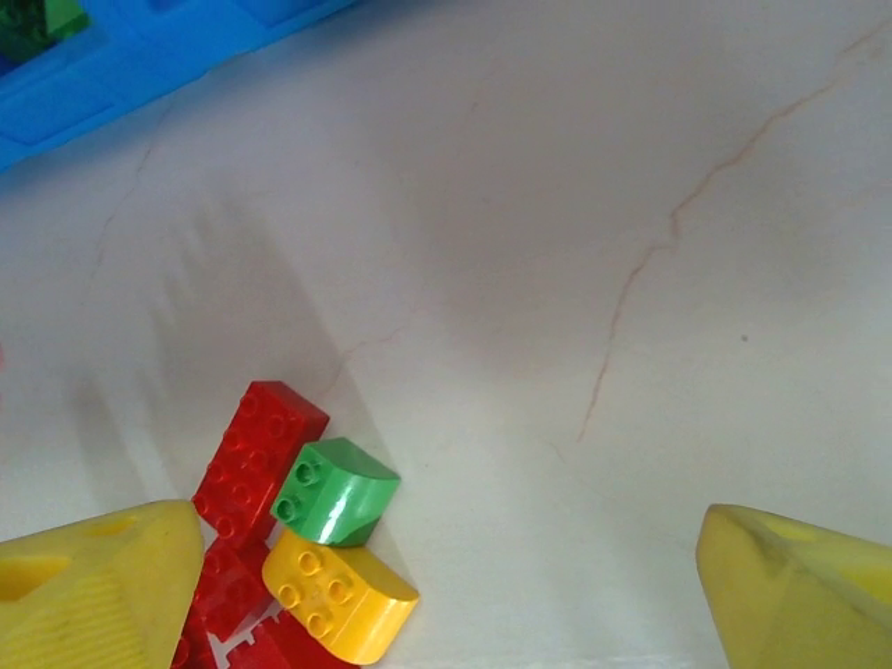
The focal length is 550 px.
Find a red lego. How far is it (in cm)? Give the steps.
Location: (276, 421)
Edge pixels: (219, 536), (295, 392)
Size in pixels = sqrt((295 - 219)^2 + (536 - 392)^2) = 163 px
True size ≈ 6.6 cm
Distance from the camera = focal length * true size / size in pixels = 550 * 6.6 / 163 = 22.3 cm
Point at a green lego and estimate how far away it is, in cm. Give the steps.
Location: (336, 494)
Edge pixels: (309, 539), (360, 449)
Size in pixels = sqrt((360 - 309)^2 + (539 - 449)^2) = 103 px
True size ≈ 3.9 cm
Distance from the camera = focal length * true size / size in pixels = 550 * 3.9 / 103 = 20.8 cm
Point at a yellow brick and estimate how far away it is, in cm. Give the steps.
Location: (344, 595)
Edge pixels: (279, 542), (392, 637)
Size in pixels = sqrt((392 - 279)^2 + (637 - 542)^2) = 148 px
True size ≈ 5.8 cm
Distance from the camera = focal length * true size / size in pixels = 550 * 5.8 / 148 = 21.6 cm
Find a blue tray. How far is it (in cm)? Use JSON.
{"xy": [141, 49], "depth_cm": 22.5}
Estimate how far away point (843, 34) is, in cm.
18.1
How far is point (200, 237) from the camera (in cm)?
27.3
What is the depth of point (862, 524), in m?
0.168
